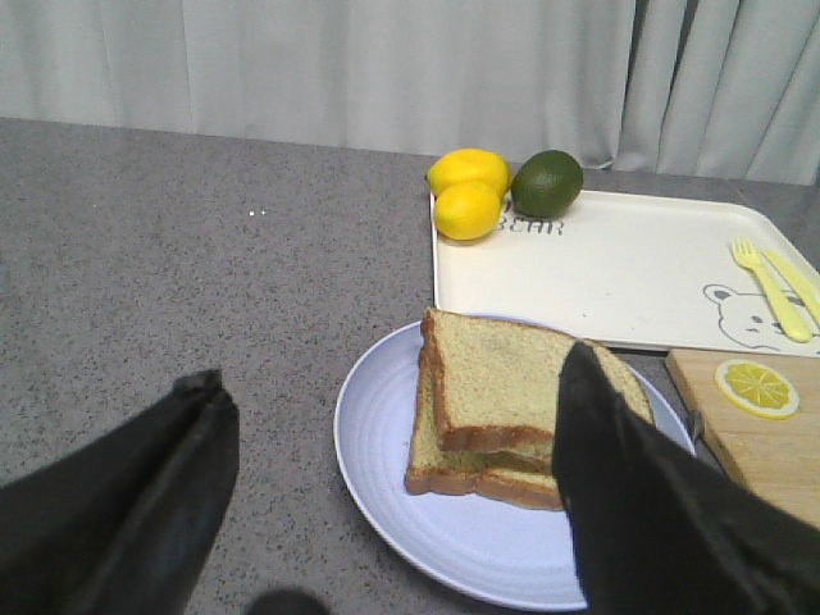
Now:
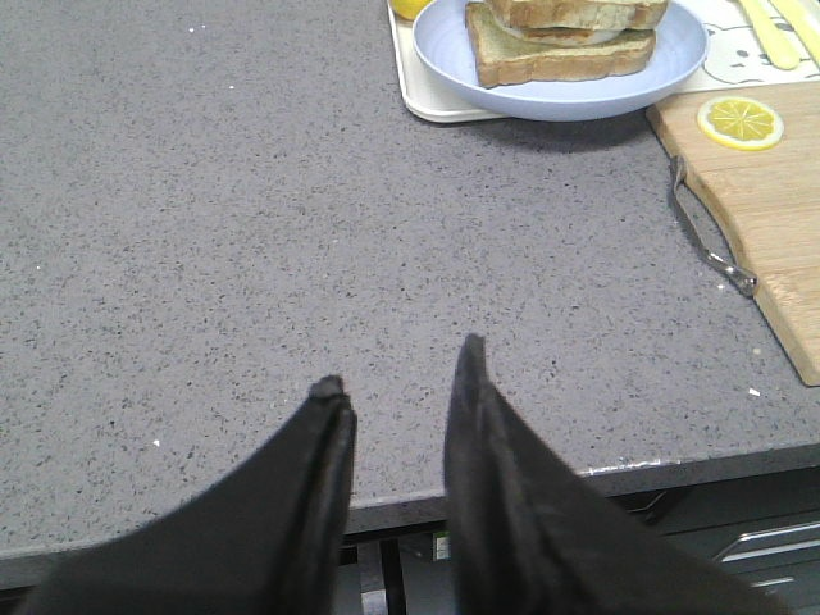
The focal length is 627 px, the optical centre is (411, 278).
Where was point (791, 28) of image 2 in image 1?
[801, 303]
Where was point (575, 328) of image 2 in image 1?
hidden
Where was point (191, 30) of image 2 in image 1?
[251, 213]
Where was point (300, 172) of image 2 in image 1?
[327, 362]
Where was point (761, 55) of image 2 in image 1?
[775, 324]
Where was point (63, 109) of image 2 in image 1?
[117, 265]
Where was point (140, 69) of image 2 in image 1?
[197, 241]
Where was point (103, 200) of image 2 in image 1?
[132, 359]
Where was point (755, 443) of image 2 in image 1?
out of view
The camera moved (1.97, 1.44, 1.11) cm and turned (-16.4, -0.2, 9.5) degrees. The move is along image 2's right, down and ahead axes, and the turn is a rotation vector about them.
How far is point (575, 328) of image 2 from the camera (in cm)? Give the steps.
Same point in image 1: hidden, so can't triangulate
Depth by eye ≈ 36.5 cm
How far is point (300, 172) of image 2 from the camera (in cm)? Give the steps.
Same point in image 1: (327, 362)
Lens distortion: small
Without the rotation = (327, 362) rotated by (16.4, 0.2, -9.5) degrees = (329, 195)
Parallax in x = 329 - 300 = 29 px
Pixels from centre = 329 - 411 = -82 px
Depth = (focal length * move right - pixels from centre * move ahead) / parallax = (627 * 1.97 - (-82) * 1.11) / 29 = (1235.19 - (-91.02)) / 29 = 1326.21 / 29 = 45.7 cm
